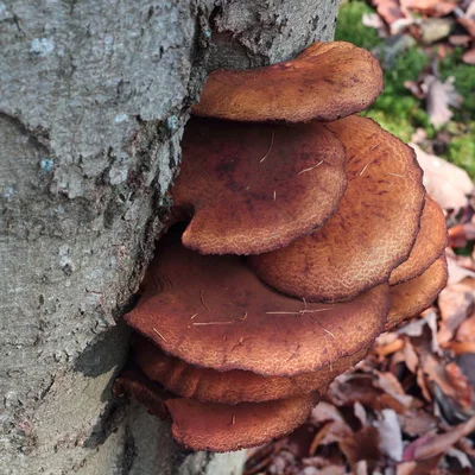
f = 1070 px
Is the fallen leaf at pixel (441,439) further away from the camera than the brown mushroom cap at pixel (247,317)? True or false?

True

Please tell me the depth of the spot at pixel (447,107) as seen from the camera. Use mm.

About 1361 millimetres

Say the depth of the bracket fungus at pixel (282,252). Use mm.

About 684 millimetres

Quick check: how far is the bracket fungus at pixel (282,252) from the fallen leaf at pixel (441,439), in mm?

About 419 millimetres

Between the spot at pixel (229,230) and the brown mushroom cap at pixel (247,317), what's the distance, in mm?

About 58 millimetres

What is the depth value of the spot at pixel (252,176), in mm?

About 668 millimetres

